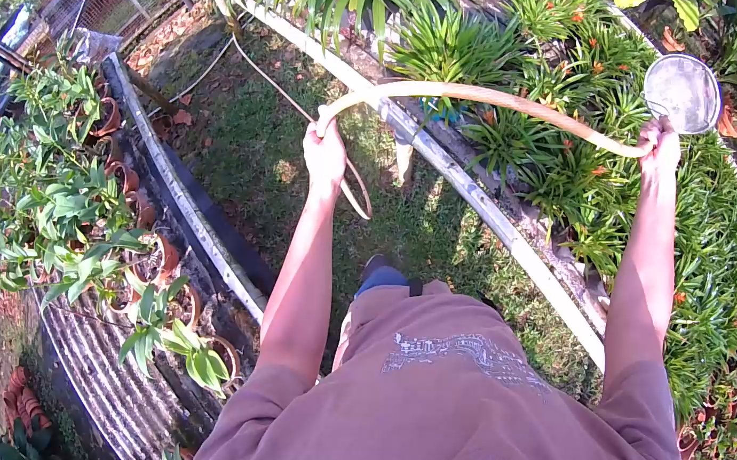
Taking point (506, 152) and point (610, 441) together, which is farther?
point (506, 152)

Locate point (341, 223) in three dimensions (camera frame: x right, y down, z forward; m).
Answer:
(-0.120, -0.032, 1.484)

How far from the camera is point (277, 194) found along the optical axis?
1.522m

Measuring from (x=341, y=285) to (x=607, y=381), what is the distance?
1235 mm

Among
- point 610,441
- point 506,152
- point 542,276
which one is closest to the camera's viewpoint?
point 610,441

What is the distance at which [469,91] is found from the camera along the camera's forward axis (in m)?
0.307

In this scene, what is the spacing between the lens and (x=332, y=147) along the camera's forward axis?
0.482 meters

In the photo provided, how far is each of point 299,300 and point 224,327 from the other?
0.572 m

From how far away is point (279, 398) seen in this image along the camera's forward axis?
0.879ft

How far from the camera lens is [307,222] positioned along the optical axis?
454 mm

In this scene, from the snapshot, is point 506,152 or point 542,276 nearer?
point 506,152

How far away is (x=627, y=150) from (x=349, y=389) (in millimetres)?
444

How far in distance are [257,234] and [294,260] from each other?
116.1 centimetres

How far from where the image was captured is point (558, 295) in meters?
0.802

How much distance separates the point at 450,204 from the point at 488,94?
4.031 feet

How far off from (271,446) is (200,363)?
0.491 metres

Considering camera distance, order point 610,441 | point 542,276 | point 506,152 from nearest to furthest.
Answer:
point 610,441 < point 506,152 < point 542,276

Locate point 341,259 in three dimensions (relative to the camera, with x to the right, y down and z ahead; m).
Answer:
(-0.121, 0.131, 1.457)

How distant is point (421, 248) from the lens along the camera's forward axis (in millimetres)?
1455

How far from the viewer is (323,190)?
46.4 centimetres

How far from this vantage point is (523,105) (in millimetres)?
298

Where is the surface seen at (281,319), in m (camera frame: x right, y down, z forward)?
(-0.111, 0.110, 0.393)
